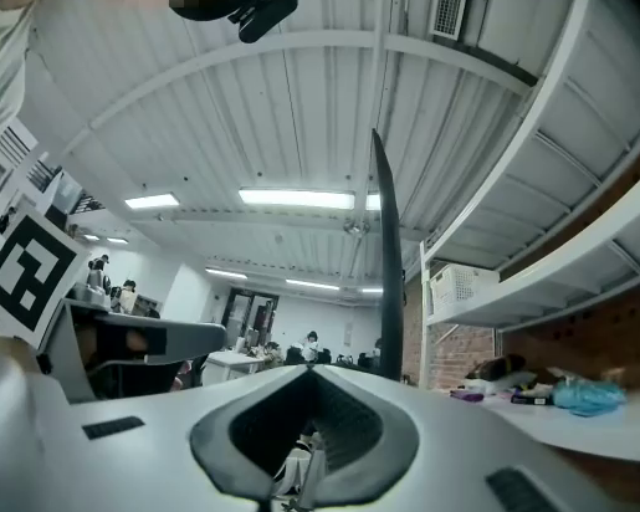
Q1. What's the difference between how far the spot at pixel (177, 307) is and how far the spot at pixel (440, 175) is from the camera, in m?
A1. approx. 1.87 meters

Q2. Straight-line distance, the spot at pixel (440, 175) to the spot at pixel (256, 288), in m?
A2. approx. 4.06 meters

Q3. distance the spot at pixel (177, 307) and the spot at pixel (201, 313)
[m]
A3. approx. 0.61 meters

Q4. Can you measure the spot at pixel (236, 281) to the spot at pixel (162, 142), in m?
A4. approx. 3.26 meters

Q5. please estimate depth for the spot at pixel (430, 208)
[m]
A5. approx. 2.11 meters

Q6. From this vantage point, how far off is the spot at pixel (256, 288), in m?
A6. approx. 4.23 meters

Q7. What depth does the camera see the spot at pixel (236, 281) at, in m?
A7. approx. 4.22 meters

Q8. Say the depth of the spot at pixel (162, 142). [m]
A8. approx. 1.66 meters

